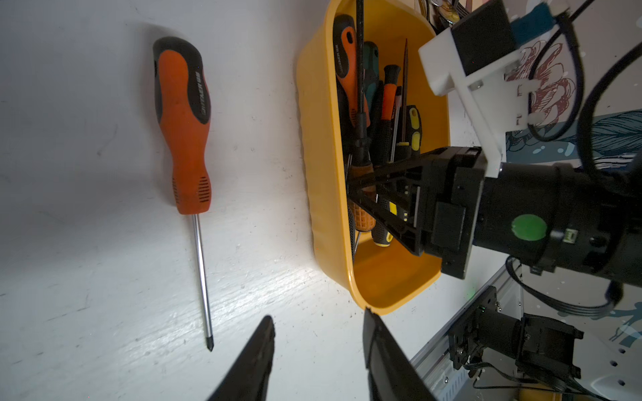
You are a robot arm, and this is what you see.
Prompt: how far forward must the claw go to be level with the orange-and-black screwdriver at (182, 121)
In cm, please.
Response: 7.6 cm.

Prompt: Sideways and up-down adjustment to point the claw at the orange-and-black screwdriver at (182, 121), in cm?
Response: Left by 8.1 cm, up by 6.5 cm.

